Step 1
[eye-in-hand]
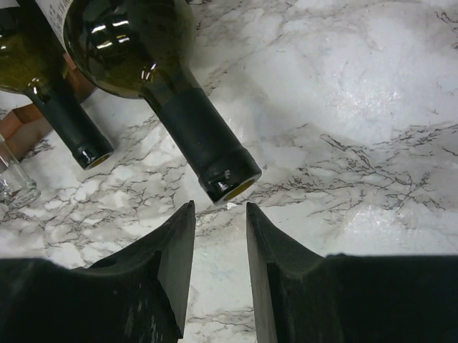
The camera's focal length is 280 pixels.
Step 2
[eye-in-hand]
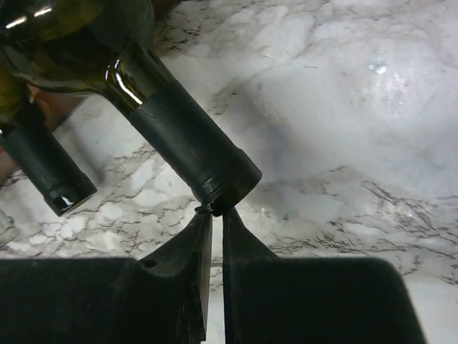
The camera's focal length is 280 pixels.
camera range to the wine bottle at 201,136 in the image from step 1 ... 132 millimetres.
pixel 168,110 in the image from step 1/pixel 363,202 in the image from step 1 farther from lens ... Pixel 363,202 in the image from step 1.
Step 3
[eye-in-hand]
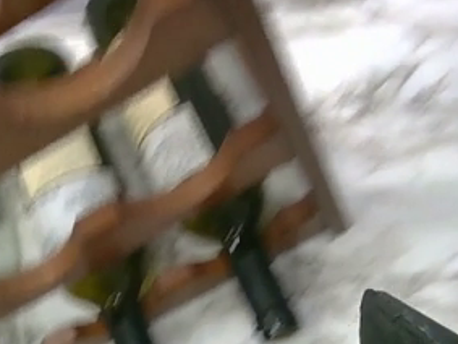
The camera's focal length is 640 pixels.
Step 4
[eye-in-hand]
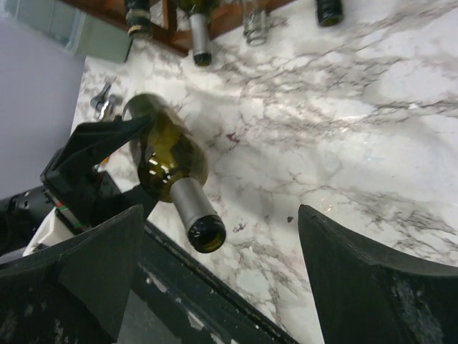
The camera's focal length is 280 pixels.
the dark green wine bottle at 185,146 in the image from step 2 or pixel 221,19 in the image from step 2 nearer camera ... The dark green wine bottle at 185,146 in the image from step 2.
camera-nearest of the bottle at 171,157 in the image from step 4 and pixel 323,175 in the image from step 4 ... The bottle at 171,157 in the image from step 4.
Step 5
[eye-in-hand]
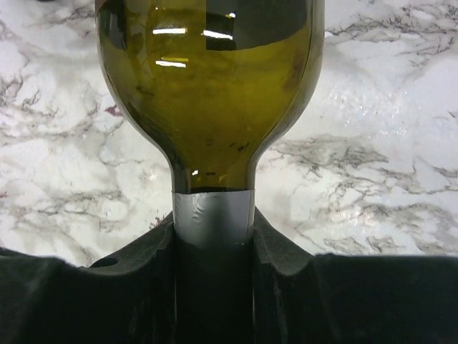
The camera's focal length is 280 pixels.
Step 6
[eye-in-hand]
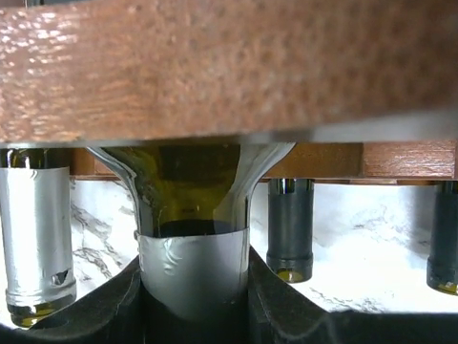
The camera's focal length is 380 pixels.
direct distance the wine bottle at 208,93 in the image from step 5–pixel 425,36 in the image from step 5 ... 260 millimetres.
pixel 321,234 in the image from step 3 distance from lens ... 451 millimetres.
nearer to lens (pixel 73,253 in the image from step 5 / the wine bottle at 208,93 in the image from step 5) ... The wine bottle at 208,93 in the image from step 5.
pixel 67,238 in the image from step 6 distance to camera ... 159 millimetres.
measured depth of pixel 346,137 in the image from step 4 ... 325 millimetres.
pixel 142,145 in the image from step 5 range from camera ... 312 millimetres.
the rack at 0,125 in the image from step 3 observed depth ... 243 millimetres.
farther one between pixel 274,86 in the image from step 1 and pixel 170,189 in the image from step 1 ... Pixel 170,189 in the image from step 1.
